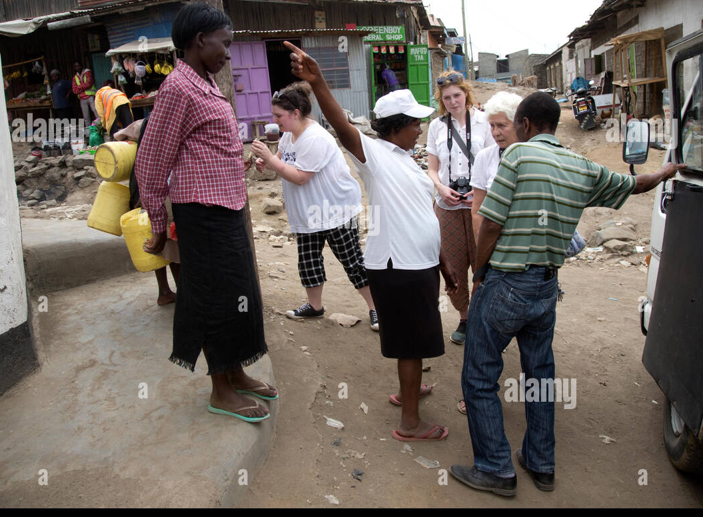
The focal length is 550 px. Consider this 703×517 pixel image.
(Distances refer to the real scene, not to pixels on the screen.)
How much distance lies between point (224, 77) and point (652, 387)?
137 inches

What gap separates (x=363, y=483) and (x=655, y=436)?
1.79 m

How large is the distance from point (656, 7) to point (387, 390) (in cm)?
1509

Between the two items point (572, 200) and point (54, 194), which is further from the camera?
point (54, 194)

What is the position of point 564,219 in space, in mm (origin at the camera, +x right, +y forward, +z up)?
(913, 2389, 168)

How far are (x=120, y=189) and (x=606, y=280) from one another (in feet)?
17.2

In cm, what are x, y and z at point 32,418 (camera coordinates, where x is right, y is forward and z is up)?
(-152, 263, -76)

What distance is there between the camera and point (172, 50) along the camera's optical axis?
39.7 feet

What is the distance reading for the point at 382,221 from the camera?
106 inches

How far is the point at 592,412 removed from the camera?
3.49 m

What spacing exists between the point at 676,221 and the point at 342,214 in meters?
2.08

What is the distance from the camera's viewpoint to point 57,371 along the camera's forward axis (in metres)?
3.05

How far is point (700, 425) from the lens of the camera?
92.6 inches

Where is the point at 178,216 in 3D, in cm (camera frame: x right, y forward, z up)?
(-77, 245, 19)

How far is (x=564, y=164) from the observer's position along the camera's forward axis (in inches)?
92.8

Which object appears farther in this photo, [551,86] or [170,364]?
[551,86]

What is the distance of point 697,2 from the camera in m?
12.2

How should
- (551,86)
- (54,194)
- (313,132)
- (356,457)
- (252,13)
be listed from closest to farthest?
(356,457) < (313,132) < (54,194) < (252,13) < (551,86)

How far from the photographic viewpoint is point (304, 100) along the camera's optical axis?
3827 millimetres

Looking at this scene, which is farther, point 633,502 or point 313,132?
point 313,132

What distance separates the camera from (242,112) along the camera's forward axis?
45.7ft

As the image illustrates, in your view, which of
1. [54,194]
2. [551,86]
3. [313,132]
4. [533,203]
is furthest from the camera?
[551,86]

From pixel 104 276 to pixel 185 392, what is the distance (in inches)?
82.2
